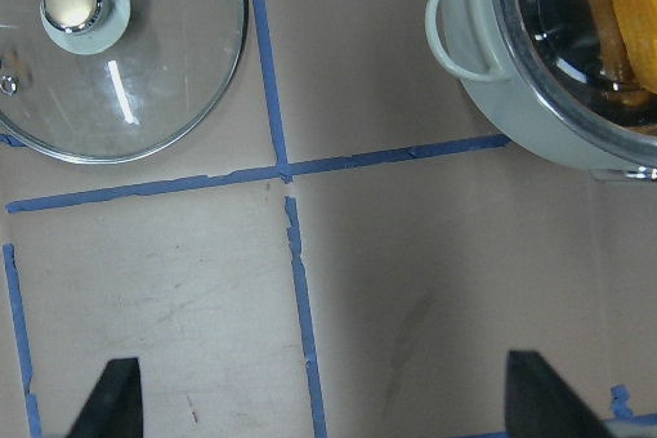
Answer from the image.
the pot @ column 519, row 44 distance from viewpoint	0.336 metres
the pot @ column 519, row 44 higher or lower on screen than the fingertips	Higher
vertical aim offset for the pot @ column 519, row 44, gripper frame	0.101 metres up
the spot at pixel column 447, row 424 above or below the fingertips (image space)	Below
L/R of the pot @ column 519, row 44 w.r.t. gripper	Right
